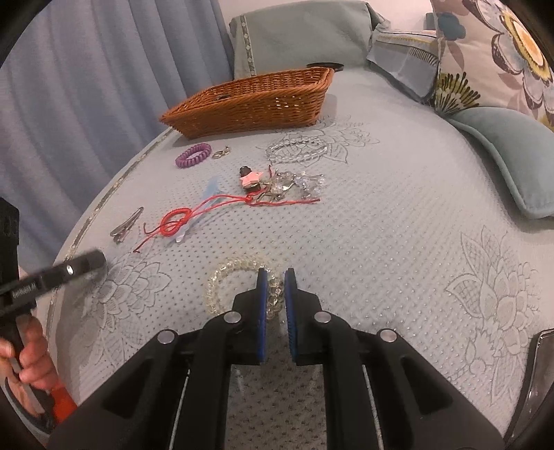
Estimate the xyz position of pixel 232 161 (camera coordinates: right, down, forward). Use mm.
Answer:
(-53, -76, 246)

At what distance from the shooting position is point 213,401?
0.131 feet

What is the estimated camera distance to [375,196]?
0.162m

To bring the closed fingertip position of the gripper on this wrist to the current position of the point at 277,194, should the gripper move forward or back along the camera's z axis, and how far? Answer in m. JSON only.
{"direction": "forward", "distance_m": 0.052}

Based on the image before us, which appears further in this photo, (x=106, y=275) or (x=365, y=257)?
(x=106, y=275)

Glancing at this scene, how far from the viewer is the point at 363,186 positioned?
173mm

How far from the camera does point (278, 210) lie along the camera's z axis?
0.569ft

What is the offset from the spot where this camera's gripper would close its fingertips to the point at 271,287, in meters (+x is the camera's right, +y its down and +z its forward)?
(-0.004, 0.002, -0.002)

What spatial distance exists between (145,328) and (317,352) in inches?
5.31

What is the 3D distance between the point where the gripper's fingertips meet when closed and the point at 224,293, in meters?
0.038

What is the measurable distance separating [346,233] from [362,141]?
0.142 metres

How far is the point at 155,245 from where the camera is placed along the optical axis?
7.09 inches

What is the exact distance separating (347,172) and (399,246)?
0.090m

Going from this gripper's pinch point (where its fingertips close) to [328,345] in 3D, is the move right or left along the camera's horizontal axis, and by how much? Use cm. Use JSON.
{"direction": "right", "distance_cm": 1.7}

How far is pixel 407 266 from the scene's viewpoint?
0.119m

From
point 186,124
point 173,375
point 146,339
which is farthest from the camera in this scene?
point 186,124

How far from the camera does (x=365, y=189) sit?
0.170 metres

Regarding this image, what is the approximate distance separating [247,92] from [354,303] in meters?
0.440

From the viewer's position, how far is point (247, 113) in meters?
0.267

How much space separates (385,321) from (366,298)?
18 millimetres

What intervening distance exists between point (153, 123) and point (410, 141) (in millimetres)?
791

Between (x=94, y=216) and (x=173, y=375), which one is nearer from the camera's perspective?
(x=173, y=375)

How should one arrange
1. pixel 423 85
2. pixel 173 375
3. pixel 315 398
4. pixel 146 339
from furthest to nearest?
pixel 423 85 > pixel 146 339 > pixel 315 398 > pixel 173 375

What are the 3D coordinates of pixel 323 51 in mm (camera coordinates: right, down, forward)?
(244, -893, 809)

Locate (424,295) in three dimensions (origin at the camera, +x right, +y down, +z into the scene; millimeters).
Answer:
(92, 44, 104)

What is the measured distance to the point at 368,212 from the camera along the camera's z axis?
0.153m

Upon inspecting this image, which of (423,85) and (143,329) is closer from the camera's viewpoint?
(143,329)
